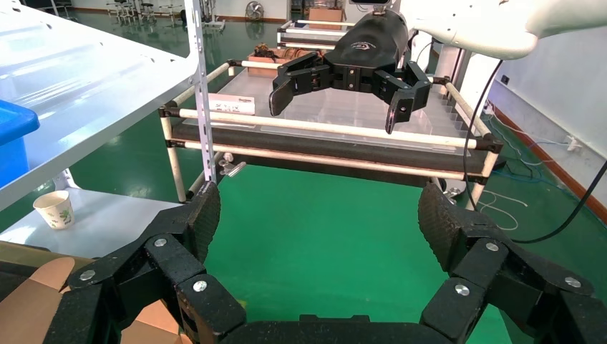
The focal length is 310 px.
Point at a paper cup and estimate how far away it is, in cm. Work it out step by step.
Position in the image: (51, 204)
Endpoints: (49, 193), (58, 229)
Size in pixels = √((58 − 49)² + (229 − 193)²) = 37 px
Real size ≈ 9.5 cm
Distance = focal length × real size / size in pixels = 310 × 9.5 / 37 = 79.6 cm
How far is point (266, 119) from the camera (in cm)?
100.7
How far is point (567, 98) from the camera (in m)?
2.309
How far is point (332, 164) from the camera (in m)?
1.010
